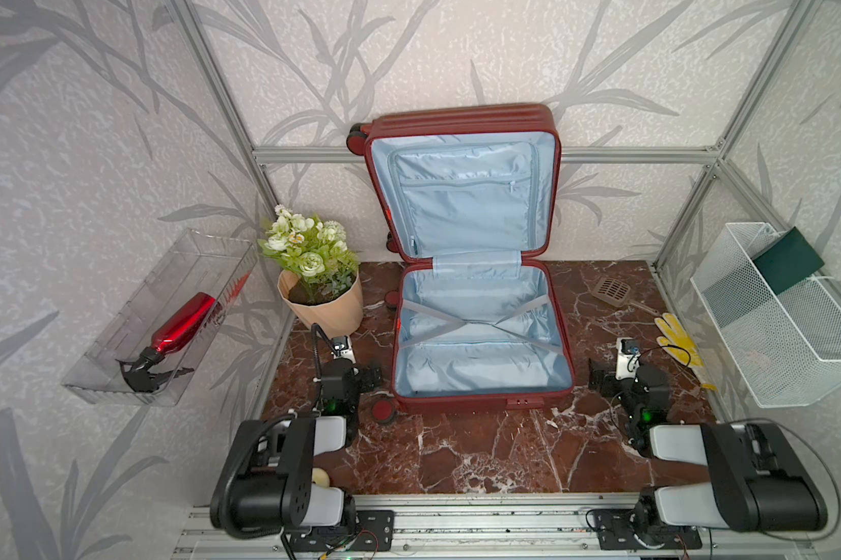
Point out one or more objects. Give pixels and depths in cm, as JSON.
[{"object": "white green artificial flowers", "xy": [334, 267], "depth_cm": 96.6}, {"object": "dark green card", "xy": [785, 263], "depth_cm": 74.4}]
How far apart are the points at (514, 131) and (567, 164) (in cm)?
28.5
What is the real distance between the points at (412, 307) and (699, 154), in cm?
83.5
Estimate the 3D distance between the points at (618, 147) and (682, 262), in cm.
44.2
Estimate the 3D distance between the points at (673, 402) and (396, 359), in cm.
69.3
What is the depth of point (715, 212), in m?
1.01
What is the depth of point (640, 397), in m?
0.73
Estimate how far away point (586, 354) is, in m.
1.02
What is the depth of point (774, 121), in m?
0.82
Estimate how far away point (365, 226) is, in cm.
115.9
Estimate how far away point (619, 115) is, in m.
0.91
